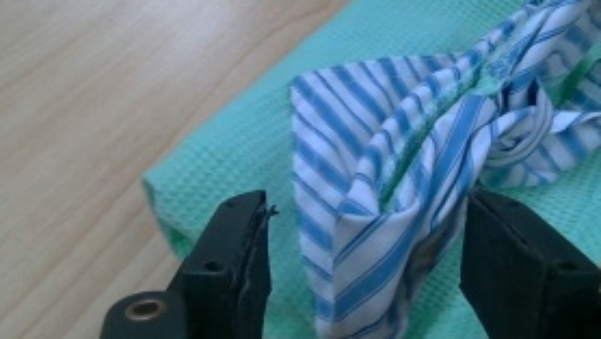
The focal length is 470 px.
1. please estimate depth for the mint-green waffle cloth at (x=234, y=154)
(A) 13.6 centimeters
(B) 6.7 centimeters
A
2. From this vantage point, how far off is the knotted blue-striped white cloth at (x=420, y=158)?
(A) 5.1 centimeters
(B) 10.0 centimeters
B
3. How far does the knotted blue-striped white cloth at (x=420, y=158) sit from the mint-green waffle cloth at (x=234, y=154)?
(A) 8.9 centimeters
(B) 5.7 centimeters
B
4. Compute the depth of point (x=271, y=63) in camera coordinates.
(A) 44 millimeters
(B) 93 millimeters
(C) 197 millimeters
C
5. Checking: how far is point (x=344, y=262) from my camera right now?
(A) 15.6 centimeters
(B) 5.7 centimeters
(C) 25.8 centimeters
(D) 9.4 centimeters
D
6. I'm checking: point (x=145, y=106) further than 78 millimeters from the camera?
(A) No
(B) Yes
B
